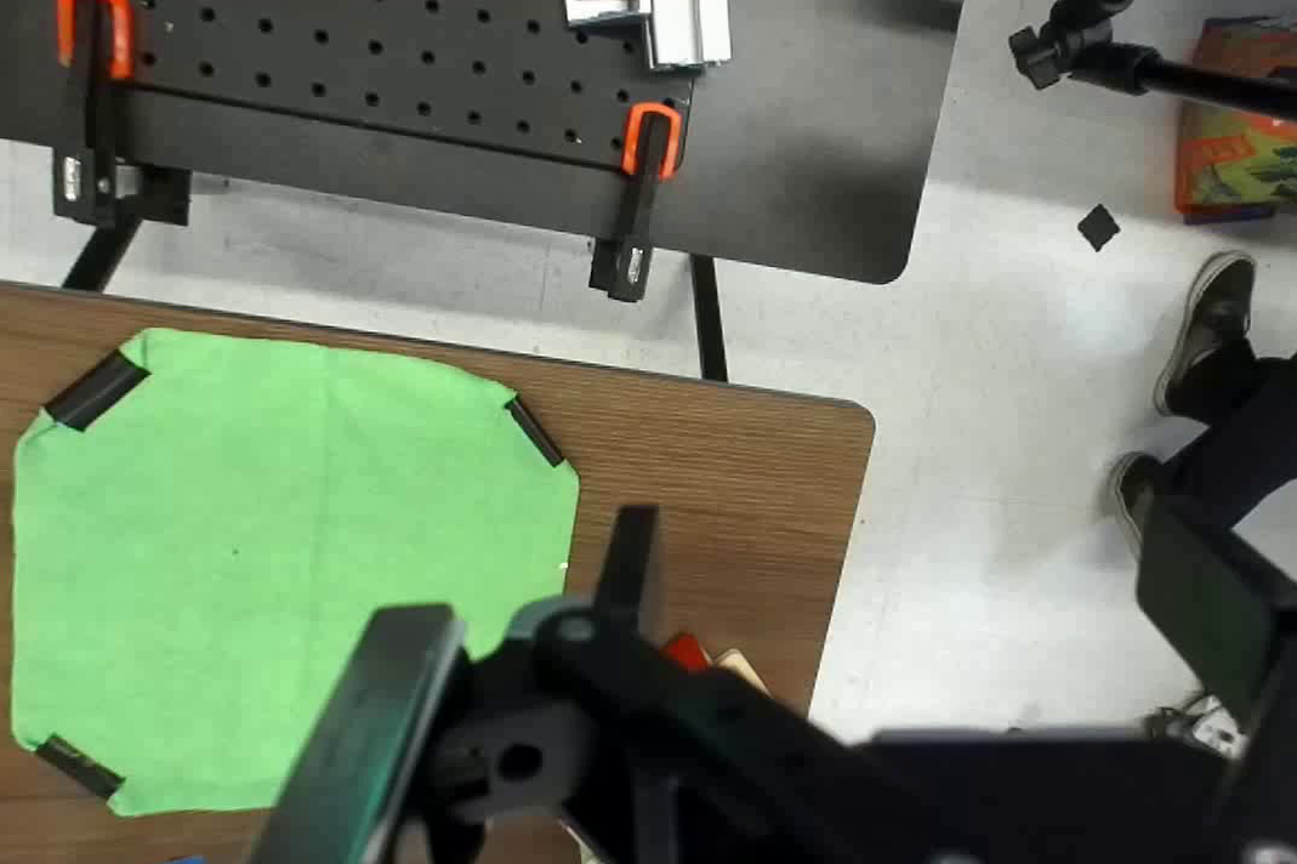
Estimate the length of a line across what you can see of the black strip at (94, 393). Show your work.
True size ≈ 4.8 cm
Edges: (59, 421), (134, 363)
Size in the image = √((134 − 59)² + (421 − 363)²) = 95 px
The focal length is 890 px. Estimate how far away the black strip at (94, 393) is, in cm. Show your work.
Distance = focal length × true size ÷ size in the image = 890 × 4.8 ÷ 95 = 45.0 cm
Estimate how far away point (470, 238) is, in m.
1.120
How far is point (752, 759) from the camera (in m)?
0.083
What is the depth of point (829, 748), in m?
0.086
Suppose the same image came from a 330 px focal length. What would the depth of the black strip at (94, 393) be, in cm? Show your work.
Distance = focal length × true size ÷ size in the image = 330 × 4.8 ÷ 95 = 16.7 cm
